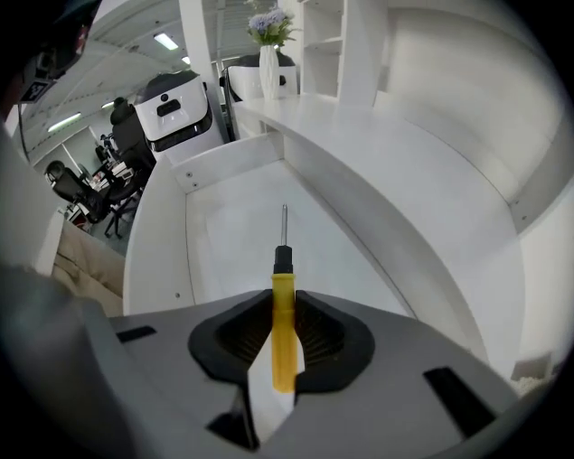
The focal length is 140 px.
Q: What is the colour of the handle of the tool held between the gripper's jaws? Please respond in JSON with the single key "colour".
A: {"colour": "yellow"}
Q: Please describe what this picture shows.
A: A gripper with black jaws holds a screwdriver in front of an open white drawer beneath a curved white surface, with a vase of flowers and office chairs in the background.
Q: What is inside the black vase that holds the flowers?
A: The vase holding the flowers is white, not black, and its interior is not visible.
Q: Does the open white drawer near (x=231, y=225) sit beyond the 0.18 m mark from the camera? Write 1 for yes and 0 for no.
A: 1
